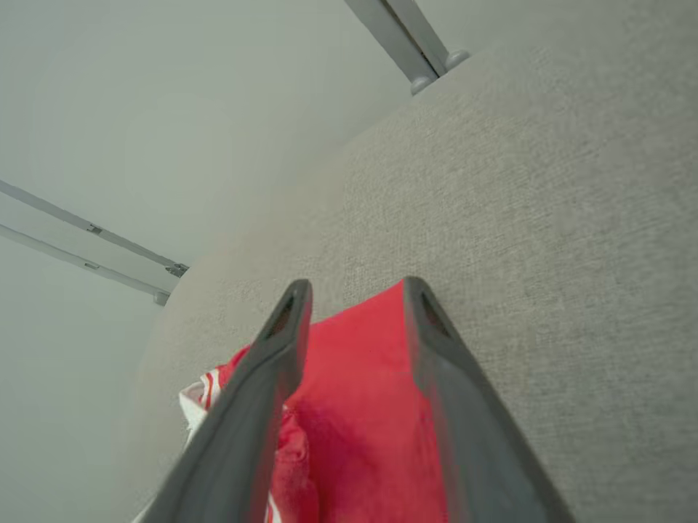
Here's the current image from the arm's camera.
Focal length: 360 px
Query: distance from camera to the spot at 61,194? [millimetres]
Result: 973 millimetres
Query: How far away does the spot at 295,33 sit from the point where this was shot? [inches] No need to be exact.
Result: 23 inches
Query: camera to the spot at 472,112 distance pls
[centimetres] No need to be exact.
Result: 26 centimetres
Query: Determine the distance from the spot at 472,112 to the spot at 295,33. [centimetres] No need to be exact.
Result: 44 centimetres
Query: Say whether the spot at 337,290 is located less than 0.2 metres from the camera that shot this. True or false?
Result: false
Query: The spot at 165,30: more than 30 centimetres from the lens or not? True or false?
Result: true
